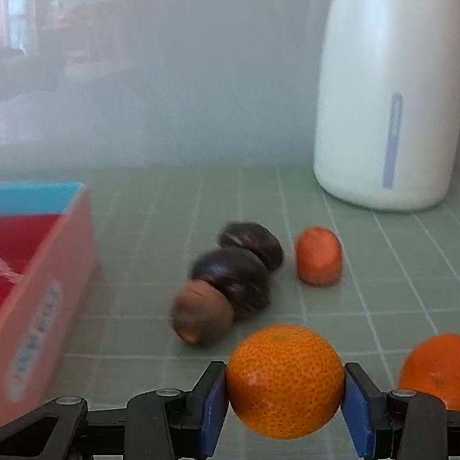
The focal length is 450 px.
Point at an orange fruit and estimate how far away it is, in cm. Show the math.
Pixel: (284, 377)
Endpoints: (226, 382), (344, 382)
Size in pixels = 344 - 226 = 118 px
Actual size ≈ 3.4 cm
Depth = focal length * actual size / size in pixels = 450 * 3.4 / 118 = 13.0 cm
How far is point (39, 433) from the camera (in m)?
0.080
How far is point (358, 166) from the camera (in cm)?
35.5
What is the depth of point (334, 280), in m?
0.278
